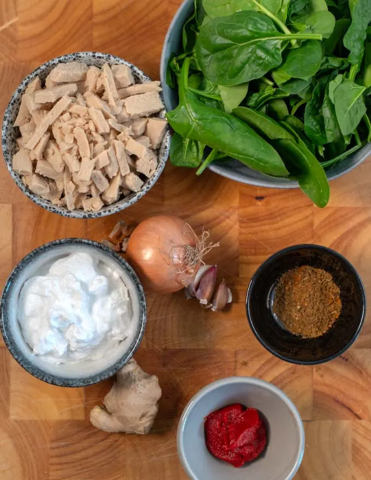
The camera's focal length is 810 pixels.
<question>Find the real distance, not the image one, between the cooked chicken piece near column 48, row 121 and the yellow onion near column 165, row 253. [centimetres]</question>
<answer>15 cm</answer>
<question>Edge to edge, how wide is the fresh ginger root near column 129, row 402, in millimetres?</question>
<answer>61 mm</answer>
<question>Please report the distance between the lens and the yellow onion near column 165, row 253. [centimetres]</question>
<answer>70 cm</answer>
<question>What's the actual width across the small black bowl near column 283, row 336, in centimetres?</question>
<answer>11 cm</answer>
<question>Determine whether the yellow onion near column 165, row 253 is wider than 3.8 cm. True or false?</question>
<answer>True</answer>
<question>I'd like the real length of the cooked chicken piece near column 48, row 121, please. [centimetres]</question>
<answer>5 cm</answer>
